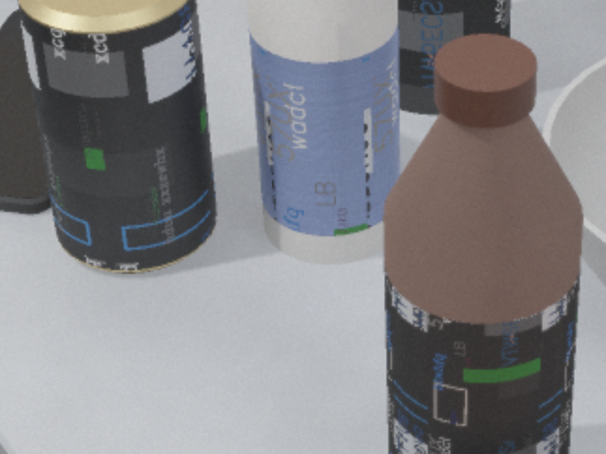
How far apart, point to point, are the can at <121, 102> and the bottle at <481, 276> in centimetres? about 20.3 centimetres
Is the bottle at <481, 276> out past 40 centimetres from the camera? yes
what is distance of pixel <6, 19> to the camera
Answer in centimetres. about 89.6 centimetres
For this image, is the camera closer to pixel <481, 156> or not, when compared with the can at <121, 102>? yes
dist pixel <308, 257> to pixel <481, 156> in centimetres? about 22.3 centimetres
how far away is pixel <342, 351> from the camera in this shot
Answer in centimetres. about 71.6 centimetres
